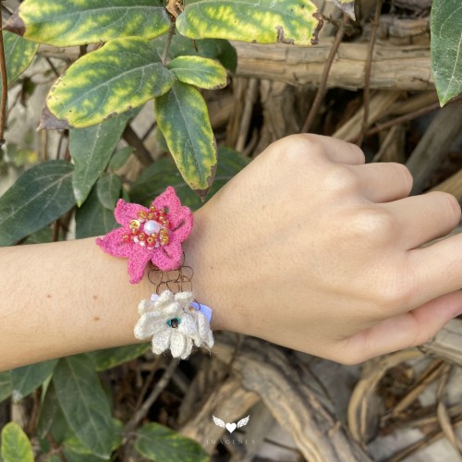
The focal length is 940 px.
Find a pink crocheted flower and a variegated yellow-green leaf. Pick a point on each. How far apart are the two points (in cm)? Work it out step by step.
Pink crocheted flower: pixel (150, 234), depth ≈ 44.1 cm
Variegated yellow-green leaf: pixel (106, 84), depth ≈ 40.8 cm
Offset in the image plane ≈ 6.7 cm
Depth offset = 44.1 − 40.8 = 3.3 cm
Straight-line distance = √(offset in the image plane² + depth offset²) = √(6.7² + 3.3²) = 7.5 cm
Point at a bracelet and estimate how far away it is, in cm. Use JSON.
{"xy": [168, 268], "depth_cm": 43.6}
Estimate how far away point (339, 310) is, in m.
0.440
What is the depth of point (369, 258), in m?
0.429
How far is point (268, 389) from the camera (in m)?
0.643
